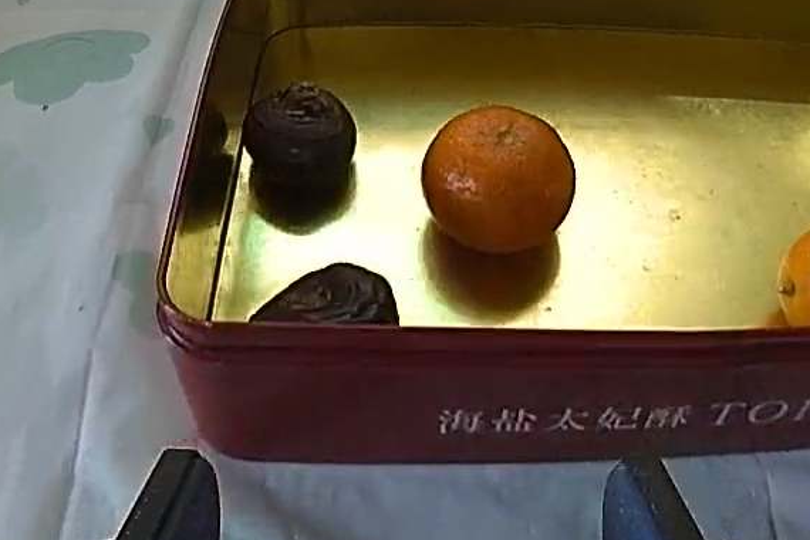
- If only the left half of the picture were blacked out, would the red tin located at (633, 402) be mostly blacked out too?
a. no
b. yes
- a.
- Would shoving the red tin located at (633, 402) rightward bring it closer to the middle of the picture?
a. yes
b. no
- b.
